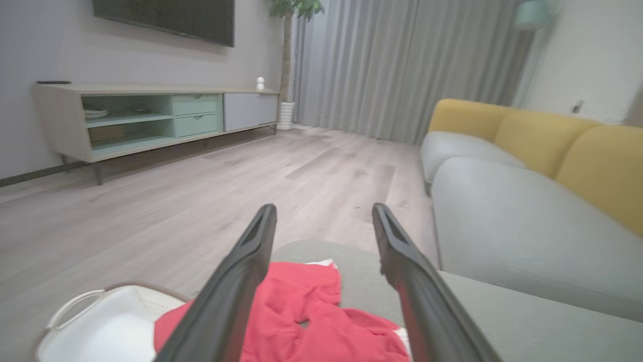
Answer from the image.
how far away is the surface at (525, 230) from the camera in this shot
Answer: 65.4 centimeters
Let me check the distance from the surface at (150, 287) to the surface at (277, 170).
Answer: 133.4 centimeters
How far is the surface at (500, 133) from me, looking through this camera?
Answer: 224.3 centimeters
